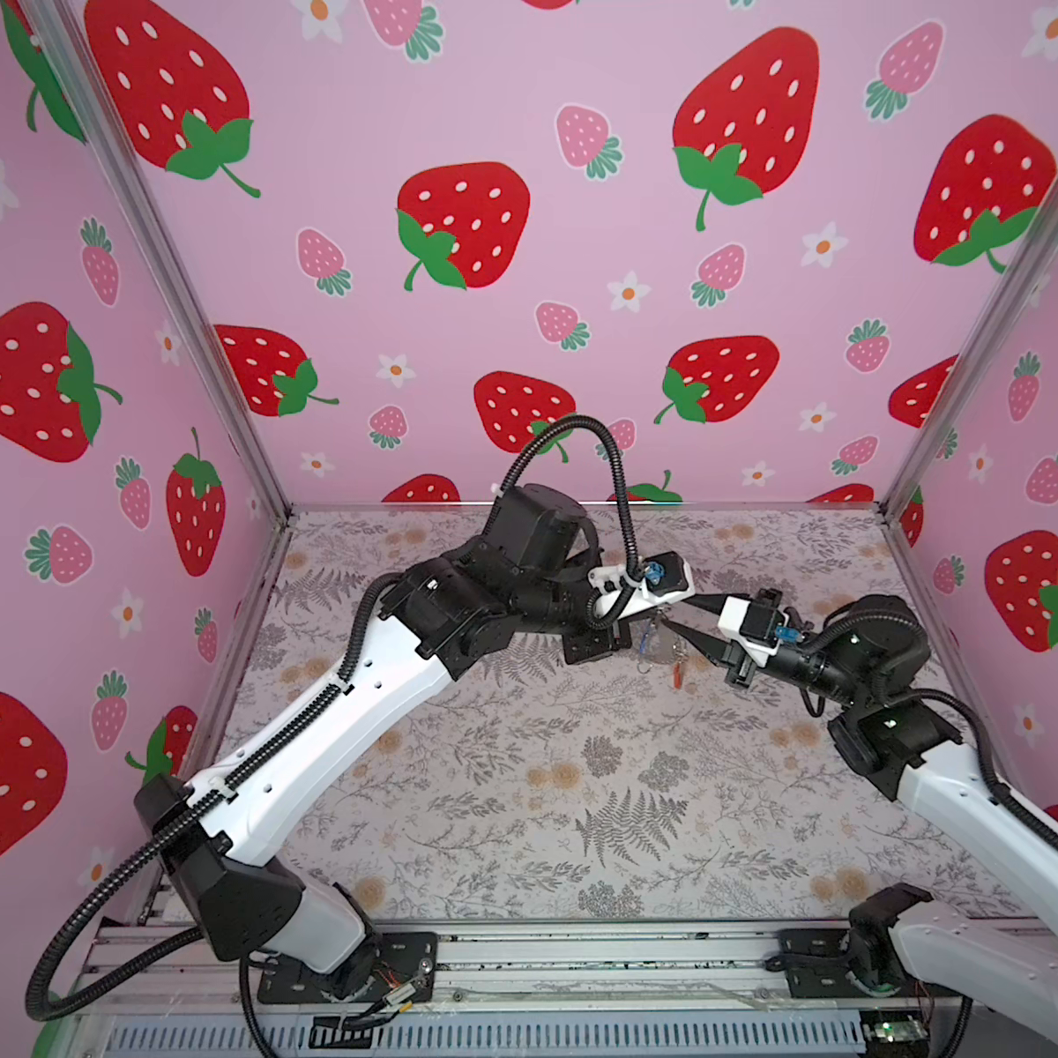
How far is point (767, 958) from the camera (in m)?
0.764
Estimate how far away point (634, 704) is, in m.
0.981
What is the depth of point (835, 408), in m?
1.117
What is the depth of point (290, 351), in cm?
102.1
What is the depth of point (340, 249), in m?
0.908
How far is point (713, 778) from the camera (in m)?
0.906
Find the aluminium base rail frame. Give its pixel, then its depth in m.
(629, 989), 0.744 m
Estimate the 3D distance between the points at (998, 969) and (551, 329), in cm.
92.8
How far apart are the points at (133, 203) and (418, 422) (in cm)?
48.1
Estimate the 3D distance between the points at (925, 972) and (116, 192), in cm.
126.2
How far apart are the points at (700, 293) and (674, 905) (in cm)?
85.2
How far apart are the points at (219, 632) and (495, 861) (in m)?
0.598
